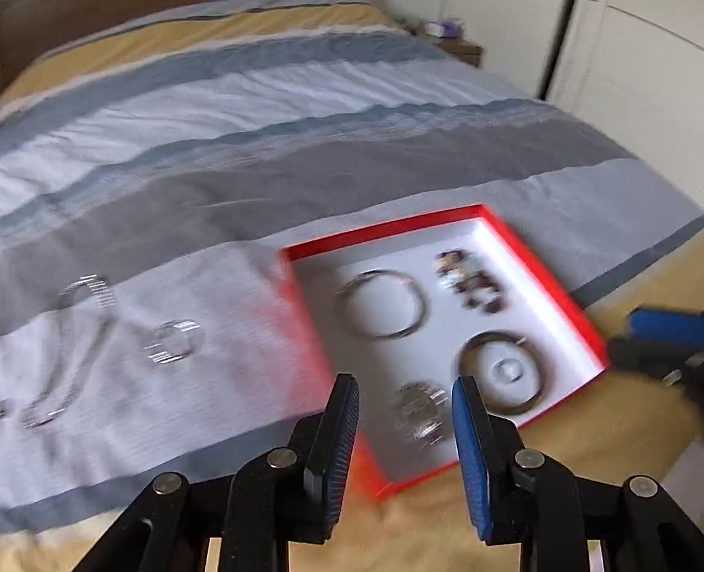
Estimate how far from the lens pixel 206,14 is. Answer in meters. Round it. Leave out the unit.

1.01

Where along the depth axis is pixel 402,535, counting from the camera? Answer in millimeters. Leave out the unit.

193

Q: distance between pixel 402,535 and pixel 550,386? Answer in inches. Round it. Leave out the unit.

6

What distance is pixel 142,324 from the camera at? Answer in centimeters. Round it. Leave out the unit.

29

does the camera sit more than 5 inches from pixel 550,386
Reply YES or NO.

YES.

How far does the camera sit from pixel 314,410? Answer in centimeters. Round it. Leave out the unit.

25

